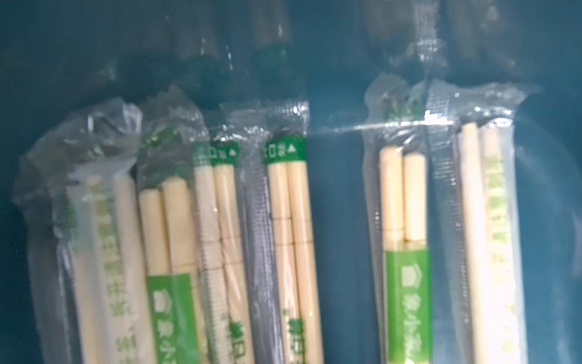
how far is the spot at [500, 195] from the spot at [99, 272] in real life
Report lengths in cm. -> 9.6
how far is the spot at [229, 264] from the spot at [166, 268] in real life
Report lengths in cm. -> 1.5
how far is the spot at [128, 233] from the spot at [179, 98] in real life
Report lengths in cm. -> 3.2
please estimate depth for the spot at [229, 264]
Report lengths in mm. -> 84
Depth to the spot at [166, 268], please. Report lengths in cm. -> 8.4
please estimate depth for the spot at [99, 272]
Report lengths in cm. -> 8.2
